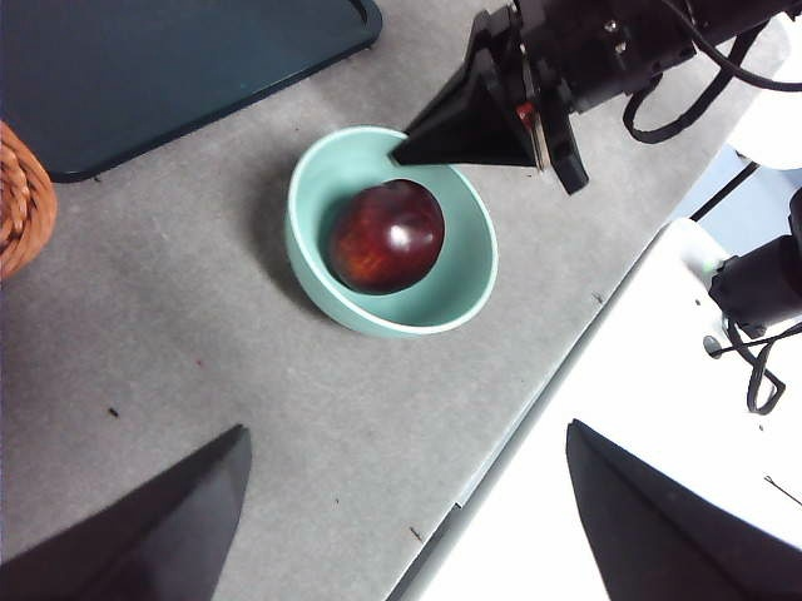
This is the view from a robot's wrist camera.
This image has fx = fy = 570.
The approach-axis offset between the TCP and the plum at <386, 237> is 18.4 cm.
To bring the tool in line with the plum at <386, 237>, nudge it left.
